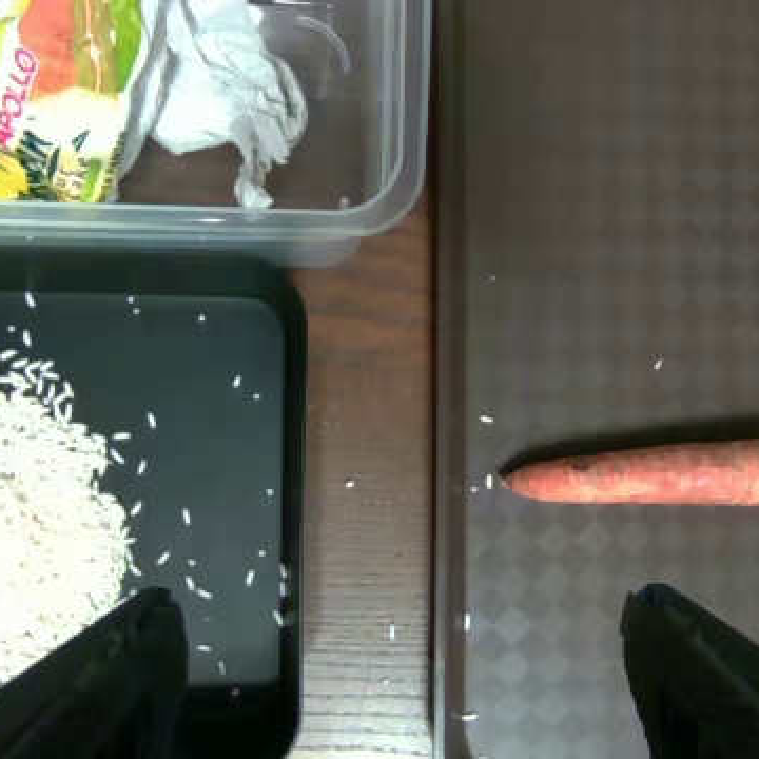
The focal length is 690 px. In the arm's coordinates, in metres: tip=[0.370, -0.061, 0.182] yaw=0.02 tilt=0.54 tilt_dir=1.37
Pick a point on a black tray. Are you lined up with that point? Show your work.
Black tray: pixel (157, 359)
Where the gripper would land: (337, 491)
Error right in the picture ≈ -0.072 m
Error up in the picture ≈ 0.052 m
Picture right, in the arm's axes = (cos(yaw), sin(yaw)) = (cos(0.02), sin(0.02)) = (1.000, 0.020)
Picture up, in the arm's axes = (-sin(yaw), cos(yaw)) = (-0.020, 1.000)
Move = error right · picture right + error up · picture up = -0.072 · (1.000, 0.020) + 0.052 · (-0.020, 1.000) = (-0.073, 0.051) m
New position = tip + move = (0.370, -0.061) + (-0.073, 0.051) = (0.297, -0.010) m
Length of the move = √((-0.073)² + 0.051²) = 0.089 m
Lined up (within 0.02 m)? 0.089 ≥ 0.02, so no
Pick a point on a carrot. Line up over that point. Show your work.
Carrot: pixel (747, 473)
Where the gripper would land: (337, 491)
Error right in the picture ≈ 0.162 m
Error up in the picture ≈ 0.009 m
Picture right, in the arm's axes = (cos(yaw), sin(yaw)) = (cos(0.02), sin(0.02)) = (1.000, 0.020)
Picture up, in the arm's axes = (-sin(yaw), cos(yaw)) = (-0.020, 1.000)
Move = error right · picture right + error up · picture up = 0.162 · (1.000, 0.020) + 0.009 · (-0.020, 1.000) = (0.162, 0.012) m
New position = tip + move = (0.370, -0.061) + (0.162, 0.012) = (0.532, -0.049) m
Length of the move = √(0.162² + 0.012²) = 0.162 m
Lined up before moving (within 0.02 m)? 0.162 ≥ 0.02, so no
